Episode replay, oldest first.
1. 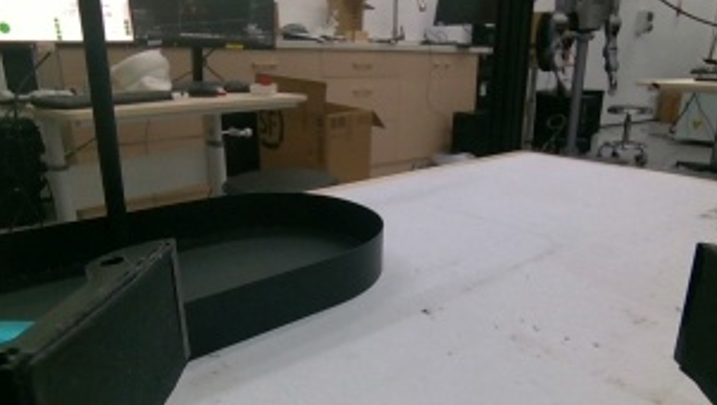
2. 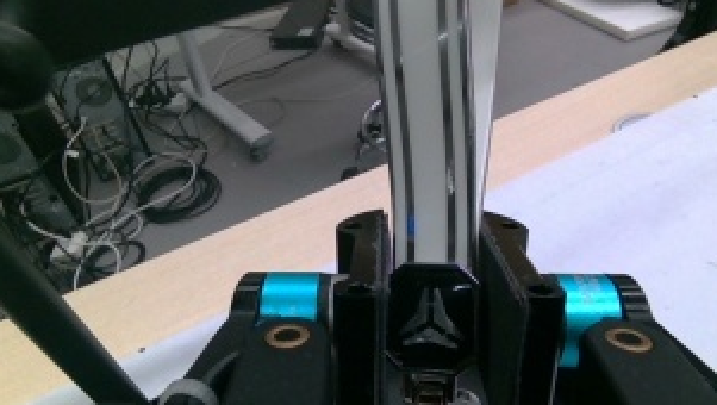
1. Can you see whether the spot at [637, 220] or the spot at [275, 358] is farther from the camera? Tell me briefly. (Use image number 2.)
The spot at [637, 220], by depth.
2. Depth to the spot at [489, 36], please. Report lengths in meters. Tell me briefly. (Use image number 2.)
It's 0.09 meters away.
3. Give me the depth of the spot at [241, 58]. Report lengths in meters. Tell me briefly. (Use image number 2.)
The camera is 2.08 meters from the spot at [241, 58].
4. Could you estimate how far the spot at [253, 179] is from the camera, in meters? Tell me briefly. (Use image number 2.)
About 1.47 meters.
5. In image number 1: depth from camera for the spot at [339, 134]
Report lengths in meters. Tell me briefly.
Approximately 2.36 meters.
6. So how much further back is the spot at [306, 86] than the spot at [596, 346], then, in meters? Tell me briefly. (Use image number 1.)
Just about 2.04 meters.
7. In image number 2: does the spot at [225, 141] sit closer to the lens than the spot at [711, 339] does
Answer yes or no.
No.
